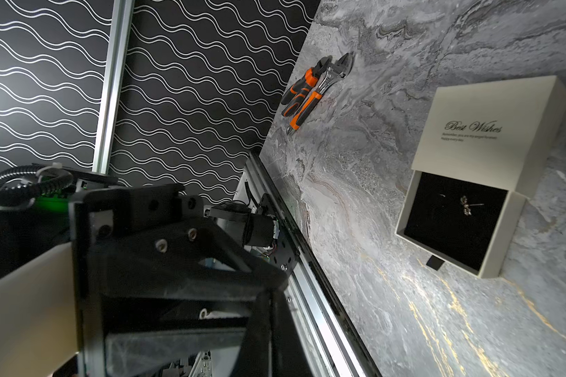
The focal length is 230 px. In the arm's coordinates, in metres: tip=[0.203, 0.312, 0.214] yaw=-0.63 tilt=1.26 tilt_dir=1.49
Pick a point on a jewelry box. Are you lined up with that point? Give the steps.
Jewelry box: at (487, 126)
Spot straight below the gripper: (489, 307)
Gap right in the image ≈ 0.055 m
Gap up in the image ≈ 0.120 m
Image right, in the arm's axes = (cos(yaw), sin(yaw)) = (cos(-0.63), sin(-0.63)) = (0.808, -0.589)
Image up, in the arm's axes = (-sin(yaw), cos(yaw)) = (0.589, 0.808)
Move = gap right × image right + gap up × image up = 0.055 × (0.808, -0.589) + 0.120 × (0.589, 0.808) = (0.115, 0.065) m
Goal = tip + move = (0.203, 0.312) + (0.115, 0.065) = (0.318, 0.377) m
Length of the move = √(0.115² + 0.065²) = 0.132 m
Lined up (within 0.02 m)? 0.132 ≥ 0.02, so no
